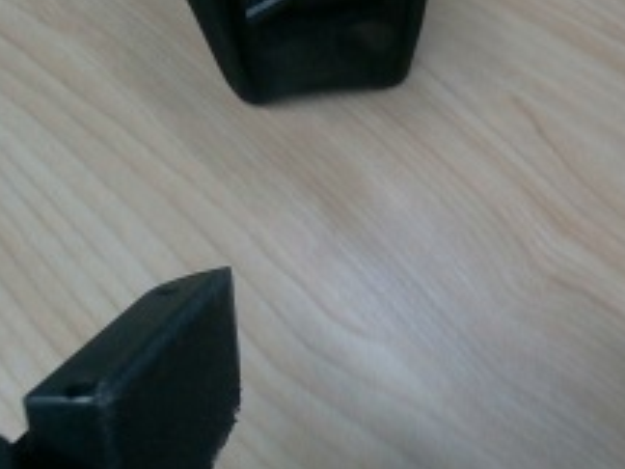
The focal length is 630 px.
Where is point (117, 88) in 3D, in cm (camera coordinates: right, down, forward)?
(-6.1, -4.7, 21.9)

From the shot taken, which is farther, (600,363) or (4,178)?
(4,178)

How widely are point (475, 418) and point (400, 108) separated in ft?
0.35

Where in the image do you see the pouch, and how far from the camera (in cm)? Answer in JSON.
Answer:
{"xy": [305, 7], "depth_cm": 18.2}

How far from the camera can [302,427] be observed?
0.14m

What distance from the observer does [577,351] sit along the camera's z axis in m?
0.15

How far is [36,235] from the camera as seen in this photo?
0.604 ft

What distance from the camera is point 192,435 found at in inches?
3.28

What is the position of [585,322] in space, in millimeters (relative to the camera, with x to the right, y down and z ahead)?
(71, 23, 154)

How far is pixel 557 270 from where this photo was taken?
164 millimetres

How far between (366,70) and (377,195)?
4.4 cm

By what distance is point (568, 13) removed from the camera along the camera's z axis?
0.762ft

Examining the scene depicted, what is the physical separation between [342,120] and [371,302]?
68 mm

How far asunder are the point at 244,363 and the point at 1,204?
0.09 metres

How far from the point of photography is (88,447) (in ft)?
0.22

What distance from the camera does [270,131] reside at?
203 mm

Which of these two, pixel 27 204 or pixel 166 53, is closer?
pixel 27 204
